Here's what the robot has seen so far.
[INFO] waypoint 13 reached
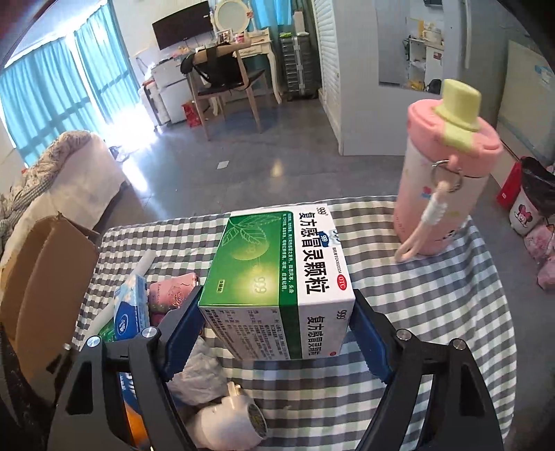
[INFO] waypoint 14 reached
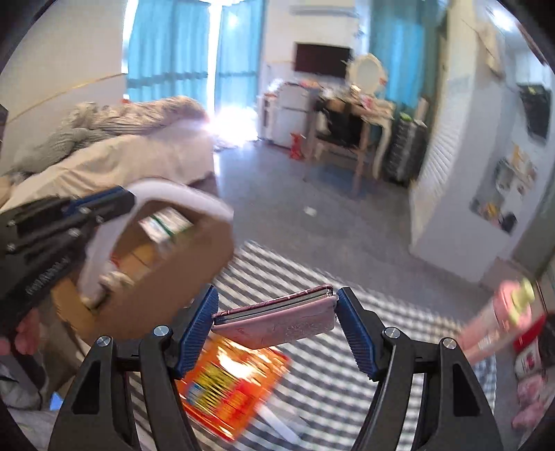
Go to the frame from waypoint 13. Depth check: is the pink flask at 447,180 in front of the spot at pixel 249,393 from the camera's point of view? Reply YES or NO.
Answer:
YES
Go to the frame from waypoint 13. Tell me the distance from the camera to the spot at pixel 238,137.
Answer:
Roughly 151 centimeters from the viewpoint.
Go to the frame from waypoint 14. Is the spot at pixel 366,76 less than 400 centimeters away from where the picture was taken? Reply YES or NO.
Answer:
YES
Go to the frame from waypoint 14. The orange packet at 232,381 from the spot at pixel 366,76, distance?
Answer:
Around 264 centimeters, point to point.
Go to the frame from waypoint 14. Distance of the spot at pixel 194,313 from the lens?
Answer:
Maybe 9 centimeters.
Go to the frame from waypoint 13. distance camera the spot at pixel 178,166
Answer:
Approximately 143 centimeters.
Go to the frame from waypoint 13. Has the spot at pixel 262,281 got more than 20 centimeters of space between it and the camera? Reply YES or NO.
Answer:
NO
